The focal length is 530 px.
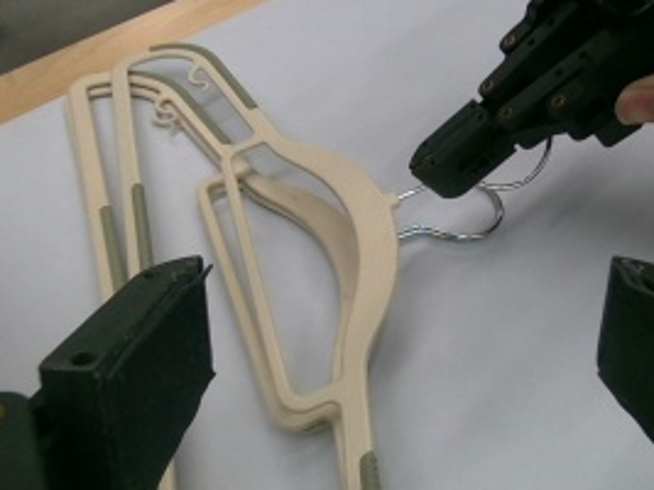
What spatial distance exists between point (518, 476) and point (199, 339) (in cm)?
16.4

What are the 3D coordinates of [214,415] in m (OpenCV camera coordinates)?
(-0.048, 0.073, 0.227)

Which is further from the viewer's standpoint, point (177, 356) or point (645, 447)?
point (645, 447)

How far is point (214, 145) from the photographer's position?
0.328 metres

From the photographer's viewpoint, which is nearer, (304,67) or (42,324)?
(42,324)

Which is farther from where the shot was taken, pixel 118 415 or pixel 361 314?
pixel 361 314

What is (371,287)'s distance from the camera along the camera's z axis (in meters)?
0.247

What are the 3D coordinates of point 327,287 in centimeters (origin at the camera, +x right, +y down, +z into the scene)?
(0.0, 2.1, 26.3)

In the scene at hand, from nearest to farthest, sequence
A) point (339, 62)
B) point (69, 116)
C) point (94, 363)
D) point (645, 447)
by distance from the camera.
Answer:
point (94, 363) → point (645, 447) → point (69, 116) → point (339, 62)

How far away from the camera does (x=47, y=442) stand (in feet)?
0.216

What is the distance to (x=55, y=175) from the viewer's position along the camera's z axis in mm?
327

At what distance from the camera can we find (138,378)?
2.89 inches

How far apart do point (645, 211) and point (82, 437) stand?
0.977 feet

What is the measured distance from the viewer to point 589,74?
0.191 metres

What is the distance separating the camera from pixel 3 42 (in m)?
1.605

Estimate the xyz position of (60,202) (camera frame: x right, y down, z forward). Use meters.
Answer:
(-0.153, -0.025, 0.312)

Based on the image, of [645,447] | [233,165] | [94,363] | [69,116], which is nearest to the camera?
[94,363]

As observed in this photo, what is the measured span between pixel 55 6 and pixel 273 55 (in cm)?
168.0

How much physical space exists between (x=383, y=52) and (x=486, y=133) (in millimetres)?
194

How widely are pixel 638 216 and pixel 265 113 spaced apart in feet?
0.758

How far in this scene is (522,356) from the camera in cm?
23.4

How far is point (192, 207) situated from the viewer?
305 mm

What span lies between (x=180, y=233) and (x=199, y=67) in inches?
6.12
